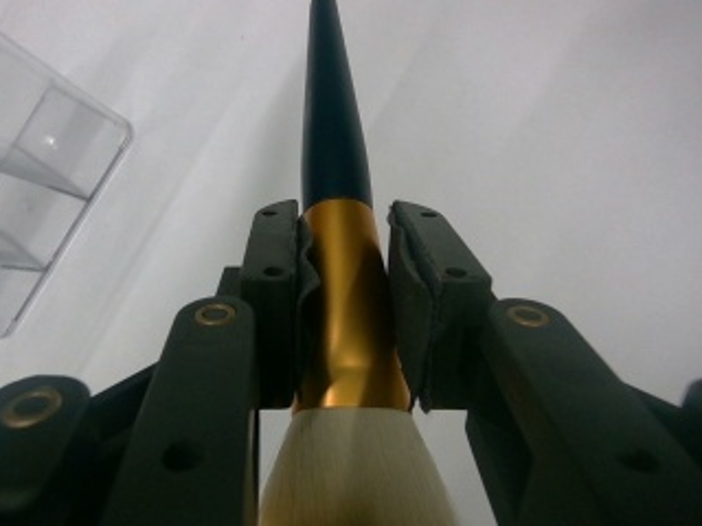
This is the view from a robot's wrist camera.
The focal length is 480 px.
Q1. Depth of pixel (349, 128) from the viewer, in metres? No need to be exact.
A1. 0.12

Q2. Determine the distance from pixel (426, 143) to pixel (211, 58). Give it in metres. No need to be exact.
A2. 0.11

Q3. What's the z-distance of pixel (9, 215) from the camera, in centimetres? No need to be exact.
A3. 21

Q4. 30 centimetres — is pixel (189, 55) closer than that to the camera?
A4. Yep.

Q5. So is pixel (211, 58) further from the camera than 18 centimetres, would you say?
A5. Yep.

